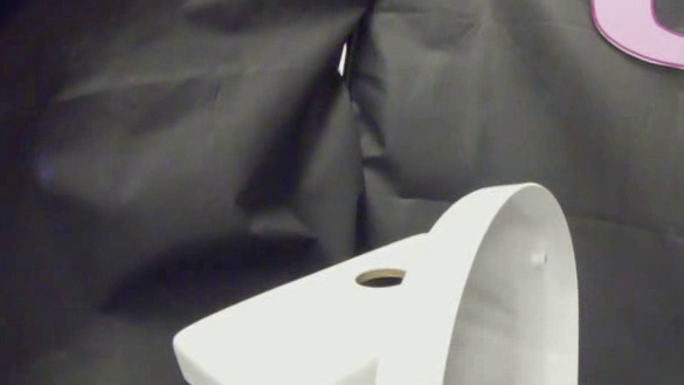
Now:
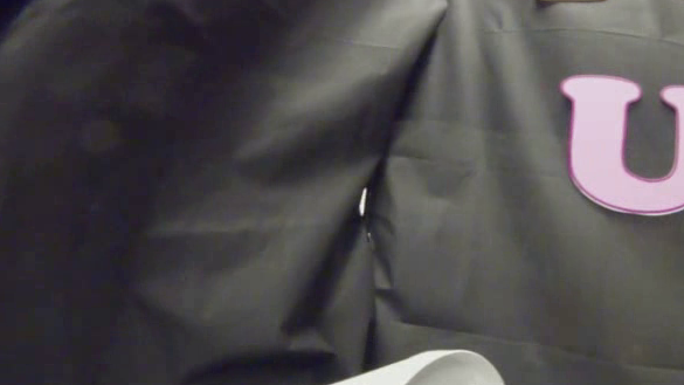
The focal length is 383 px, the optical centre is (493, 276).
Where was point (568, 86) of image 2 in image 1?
out of view
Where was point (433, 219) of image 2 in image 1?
[431, 72]
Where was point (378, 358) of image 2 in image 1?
[372, 240]
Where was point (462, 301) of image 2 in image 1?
[471, 168]
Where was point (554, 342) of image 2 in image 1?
[587, 213]
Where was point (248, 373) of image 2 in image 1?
[199, 274]
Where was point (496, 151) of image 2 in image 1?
[502, 2]
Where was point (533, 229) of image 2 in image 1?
[554, 81]
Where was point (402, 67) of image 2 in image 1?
out of view
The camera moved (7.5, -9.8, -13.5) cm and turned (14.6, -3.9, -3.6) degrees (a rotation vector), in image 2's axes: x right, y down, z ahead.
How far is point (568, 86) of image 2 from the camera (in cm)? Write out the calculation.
In image 1: out of view, so can't triangulate
Depth by eye ≈ 67.8 cm
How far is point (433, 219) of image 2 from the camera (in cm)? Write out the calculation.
In image 1: (431, 72)
Lens distortion: too large to triangulate
Depth by eye ≈ 74.0 cm
